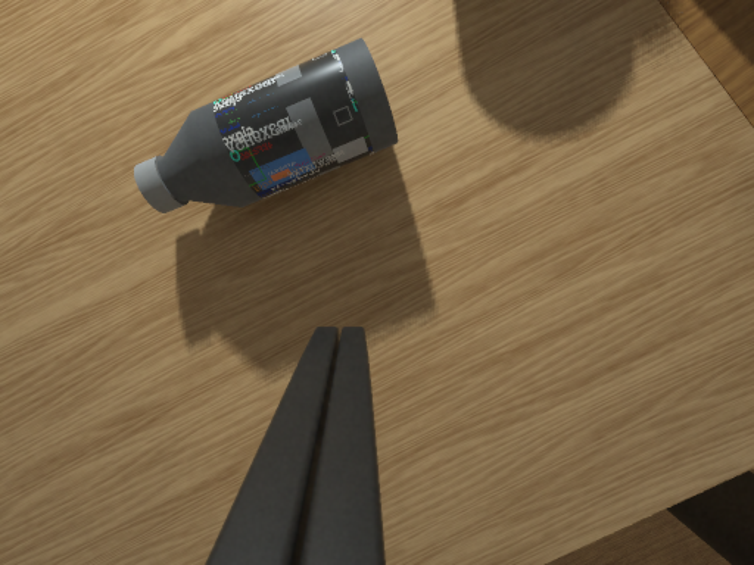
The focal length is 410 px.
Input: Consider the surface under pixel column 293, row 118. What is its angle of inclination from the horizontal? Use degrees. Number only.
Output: 16
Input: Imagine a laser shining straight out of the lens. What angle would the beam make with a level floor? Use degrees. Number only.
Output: 86
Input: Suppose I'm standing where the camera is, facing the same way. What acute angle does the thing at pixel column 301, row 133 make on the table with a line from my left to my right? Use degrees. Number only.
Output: 21
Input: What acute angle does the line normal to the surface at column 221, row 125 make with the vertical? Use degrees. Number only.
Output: 6
